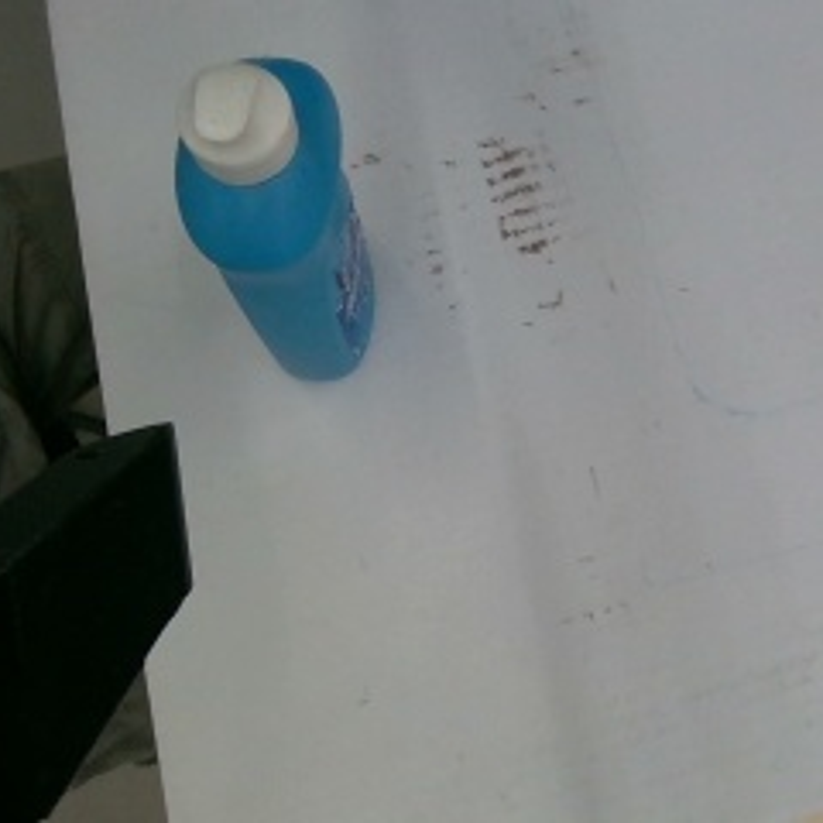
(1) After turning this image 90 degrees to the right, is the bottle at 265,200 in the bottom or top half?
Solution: top
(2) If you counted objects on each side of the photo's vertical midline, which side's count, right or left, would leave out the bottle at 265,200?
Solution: right
